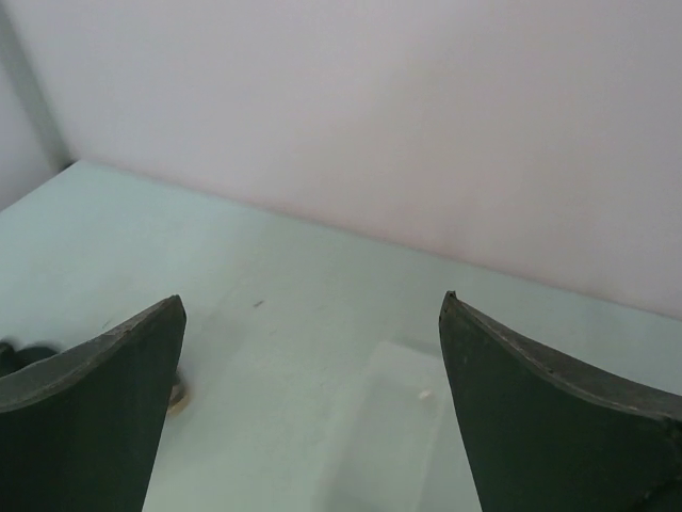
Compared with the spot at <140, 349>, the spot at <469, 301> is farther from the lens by 45.2 cm.
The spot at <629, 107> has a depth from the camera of 43.2 cm.
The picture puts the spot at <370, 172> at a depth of 58.5 cm.
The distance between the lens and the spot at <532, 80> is 44.8 cm.
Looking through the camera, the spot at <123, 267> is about 59.8 cm away.
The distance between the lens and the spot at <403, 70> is 48.7 cm.
